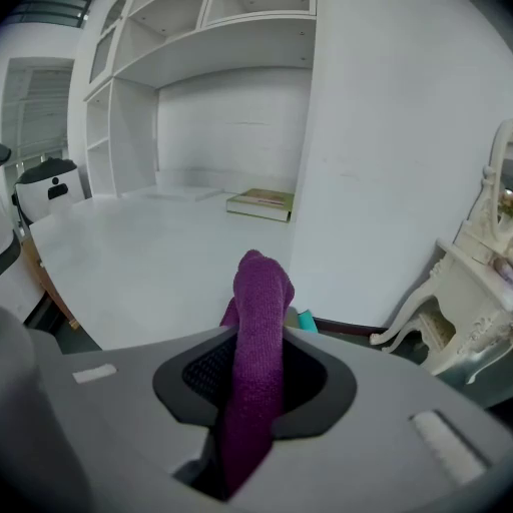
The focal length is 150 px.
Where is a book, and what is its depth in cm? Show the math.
Location: (265, 203)
Edges: (231, 198), (291, 208)
Size in the image = sqrt((291 - 231)^2 + (208 - 198)^2) = 61 px
Physical size: about 15.4 cm
Depth = focal length * physical size / size in the image = 150 * 15.4 / 61 = 37.9 cm
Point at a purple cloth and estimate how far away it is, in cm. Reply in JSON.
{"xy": [265, 291], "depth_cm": 9.0}
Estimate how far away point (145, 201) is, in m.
0.426
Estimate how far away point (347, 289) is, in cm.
72.5
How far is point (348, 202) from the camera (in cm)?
52.9
